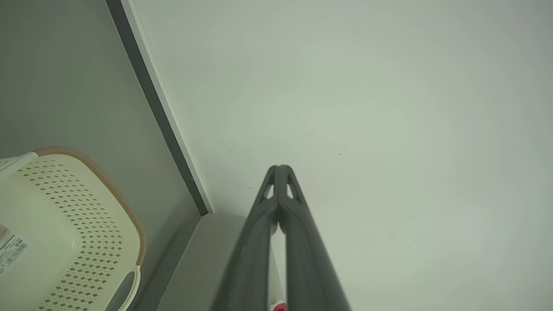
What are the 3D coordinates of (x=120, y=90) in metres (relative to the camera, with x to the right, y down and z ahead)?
(-0.450, -0.213, 0.582)

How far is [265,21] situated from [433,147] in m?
0.623

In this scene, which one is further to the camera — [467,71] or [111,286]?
[467,71]

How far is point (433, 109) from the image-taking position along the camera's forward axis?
0.599 m

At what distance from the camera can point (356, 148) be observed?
68.8 centimetres

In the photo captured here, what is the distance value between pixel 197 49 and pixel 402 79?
0.570m

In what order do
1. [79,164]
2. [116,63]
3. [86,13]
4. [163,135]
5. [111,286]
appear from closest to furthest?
[79,164] < [111,286] < [86,13] < [116,63] < [163,135]

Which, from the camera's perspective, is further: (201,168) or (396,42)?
(201,168)

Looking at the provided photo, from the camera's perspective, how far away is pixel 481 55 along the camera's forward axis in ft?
1.688

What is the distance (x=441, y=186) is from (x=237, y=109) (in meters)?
0.732

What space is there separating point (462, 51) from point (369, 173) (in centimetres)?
41.8

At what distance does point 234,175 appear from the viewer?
30.73 inches

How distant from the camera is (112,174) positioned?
0.543m

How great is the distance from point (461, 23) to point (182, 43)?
2.342ft

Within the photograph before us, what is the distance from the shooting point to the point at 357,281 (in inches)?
38.28

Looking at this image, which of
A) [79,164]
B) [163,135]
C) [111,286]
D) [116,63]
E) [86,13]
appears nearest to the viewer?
[79,164]

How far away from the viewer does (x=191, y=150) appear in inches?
29.19

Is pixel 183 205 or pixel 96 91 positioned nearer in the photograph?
pixel 96 91

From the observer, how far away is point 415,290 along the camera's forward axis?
3.145 feet

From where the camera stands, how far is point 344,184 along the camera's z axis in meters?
0.762

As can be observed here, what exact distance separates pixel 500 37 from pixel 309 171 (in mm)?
618

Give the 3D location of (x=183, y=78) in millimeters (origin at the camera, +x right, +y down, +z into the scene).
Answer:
(-279, -256, 613)

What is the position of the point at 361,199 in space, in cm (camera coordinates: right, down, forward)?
(31.4, 13.0, 79.0)
